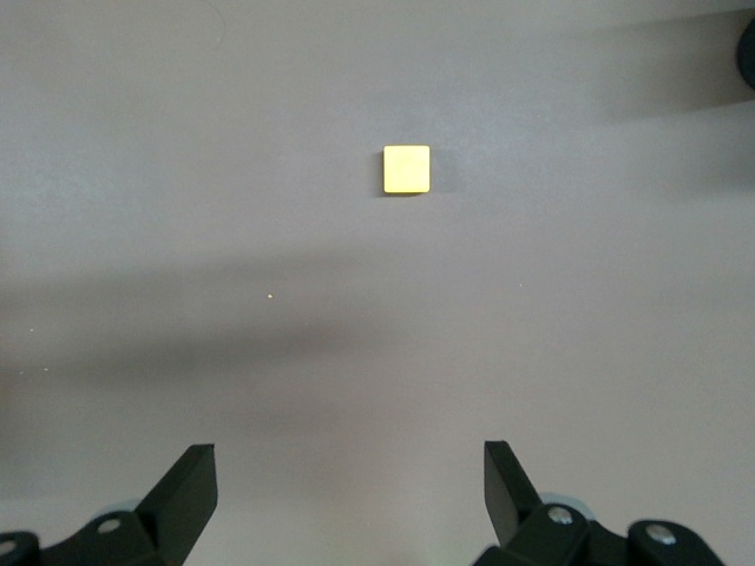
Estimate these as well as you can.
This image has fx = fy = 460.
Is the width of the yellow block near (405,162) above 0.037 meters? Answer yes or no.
yes
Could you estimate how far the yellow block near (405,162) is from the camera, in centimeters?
about 50.1 centimeters
